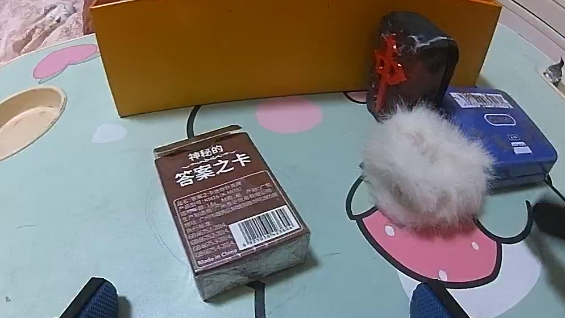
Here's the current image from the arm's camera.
(1) Starting from the centre of the picture, which direction leads toward the flat blue tin located at [498, 139], right or left?
a: right b: left
Solution: a
(2) Suppose the white fluffy ball got nudged directly away from the brown card pack. Would it move to the right or left in the image?
a: left b: right
Solution: b
(3) On a slide of this picture viewed from its reverse side, which way from the brown card pack is the white fluffy ball, left or right?
a: right b: left
Solution: b
